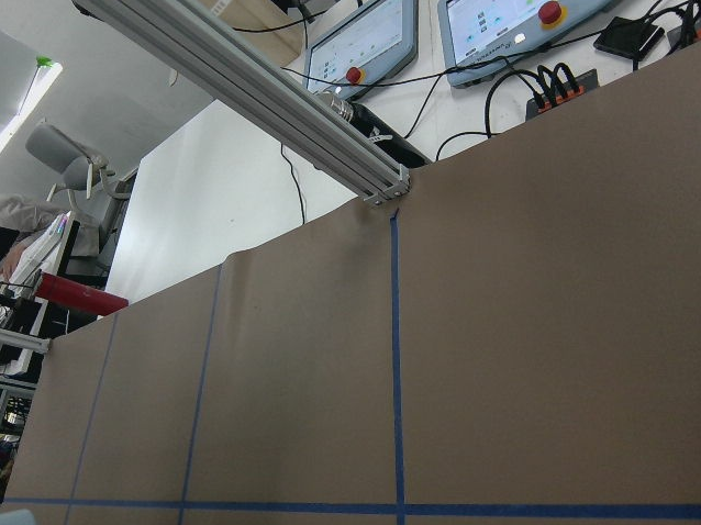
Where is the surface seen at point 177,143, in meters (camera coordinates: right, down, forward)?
(-0.544, -0.375, 1.599)

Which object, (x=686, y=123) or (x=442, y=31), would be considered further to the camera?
(x=442, y=31)

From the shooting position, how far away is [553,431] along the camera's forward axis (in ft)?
1.439

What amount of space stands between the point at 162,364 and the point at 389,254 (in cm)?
53.7

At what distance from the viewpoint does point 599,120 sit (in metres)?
0.513

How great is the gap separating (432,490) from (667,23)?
1.979 feet

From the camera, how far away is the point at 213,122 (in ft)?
4.787

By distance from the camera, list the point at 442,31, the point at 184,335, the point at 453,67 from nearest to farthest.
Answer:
the point at 453,67
the point at 442,31
the point at 184,335

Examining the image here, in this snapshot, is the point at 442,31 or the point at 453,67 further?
the point at 442,31

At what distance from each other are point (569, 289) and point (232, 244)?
81.6 centimetres

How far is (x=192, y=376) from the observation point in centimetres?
85.8

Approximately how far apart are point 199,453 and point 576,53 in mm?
787

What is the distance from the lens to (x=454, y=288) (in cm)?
56.1

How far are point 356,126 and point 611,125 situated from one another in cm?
29.8

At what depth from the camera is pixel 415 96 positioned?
34.95 inches

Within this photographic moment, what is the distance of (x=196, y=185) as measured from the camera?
138.6cm

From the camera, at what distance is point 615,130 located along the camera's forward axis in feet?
1.633

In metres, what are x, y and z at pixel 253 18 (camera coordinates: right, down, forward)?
(-0.224, -0.562, 1.166)

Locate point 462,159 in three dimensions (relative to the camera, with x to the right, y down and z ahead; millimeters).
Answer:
(136, -126, 620)

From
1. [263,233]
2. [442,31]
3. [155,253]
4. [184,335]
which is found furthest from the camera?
[155,253]

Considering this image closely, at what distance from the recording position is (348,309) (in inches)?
26.07

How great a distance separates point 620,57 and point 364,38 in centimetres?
52.8

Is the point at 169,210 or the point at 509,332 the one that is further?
the point at 169,210
